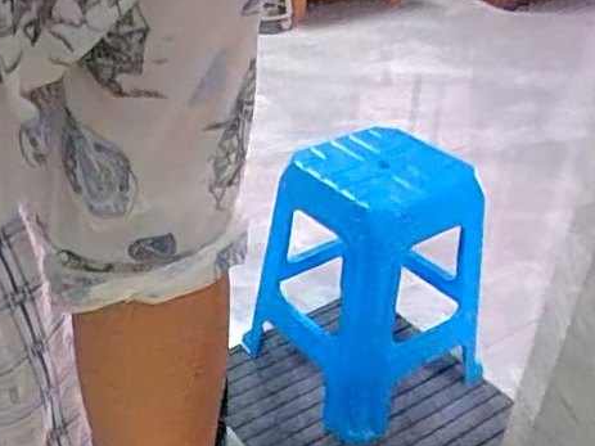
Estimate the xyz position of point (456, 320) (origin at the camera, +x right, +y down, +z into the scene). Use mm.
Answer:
(318, 197, 1507)

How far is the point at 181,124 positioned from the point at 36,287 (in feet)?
0.98

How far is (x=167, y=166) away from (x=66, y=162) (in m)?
0.06

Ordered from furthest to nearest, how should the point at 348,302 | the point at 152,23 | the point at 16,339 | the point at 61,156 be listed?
the point at 348,302, the point at 16,339, the point at 61,156, the point at 152,23

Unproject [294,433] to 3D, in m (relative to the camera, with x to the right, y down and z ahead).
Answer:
(-0.006, 0.433, 1.513)

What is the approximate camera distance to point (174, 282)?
1.277 feet

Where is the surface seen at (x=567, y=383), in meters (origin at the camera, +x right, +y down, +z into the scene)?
(0.164, 0.098, 0.460)

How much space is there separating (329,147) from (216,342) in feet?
3.47

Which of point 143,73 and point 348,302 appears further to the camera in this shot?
point 348,302

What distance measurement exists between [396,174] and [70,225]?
3.534 ft

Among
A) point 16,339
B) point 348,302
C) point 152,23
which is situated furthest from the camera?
point 348,302

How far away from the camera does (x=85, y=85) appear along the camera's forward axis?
314 millimetres

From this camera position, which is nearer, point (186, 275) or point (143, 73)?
point (143, 73)

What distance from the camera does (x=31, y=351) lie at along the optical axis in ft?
1.88

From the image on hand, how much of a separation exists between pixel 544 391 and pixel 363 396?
93.6 centimetres

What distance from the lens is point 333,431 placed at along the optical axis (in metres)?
1.42

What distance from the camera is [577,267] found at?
432 millimetres

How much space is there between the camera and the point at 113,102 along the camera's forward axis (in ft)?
1.04

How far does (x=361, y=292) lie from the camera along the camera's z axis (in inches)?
56.10

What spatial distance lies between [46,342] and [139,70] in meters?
0.35

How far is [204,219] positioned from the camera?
0.38m

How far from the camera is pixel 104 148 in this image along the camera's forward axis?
0.33 m
